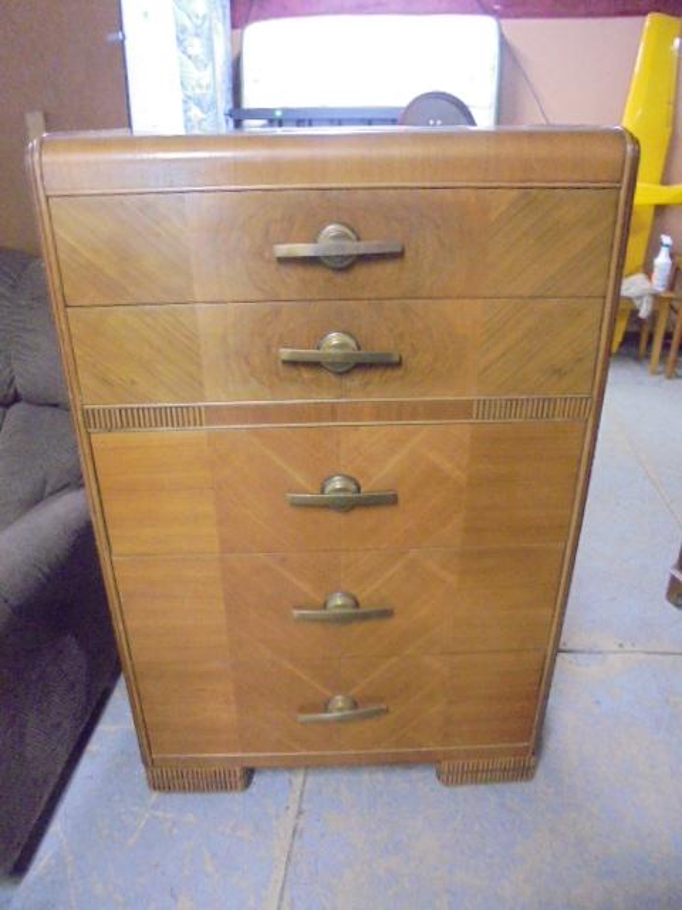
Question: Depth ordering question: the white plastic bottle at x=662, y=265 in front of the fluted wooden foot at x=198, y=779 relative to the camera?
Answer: Nope.

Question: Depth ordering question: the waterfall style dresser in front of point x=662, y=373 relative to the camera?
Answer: Yep.

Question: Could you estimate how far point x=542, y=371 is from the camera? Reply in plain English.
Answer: That's 1.49 m.

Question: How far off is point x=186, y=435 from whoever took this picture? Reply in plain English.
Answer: I'd say 1.52 m.

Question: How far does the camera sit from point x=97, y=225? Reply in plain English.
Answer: 1.38 m or so.

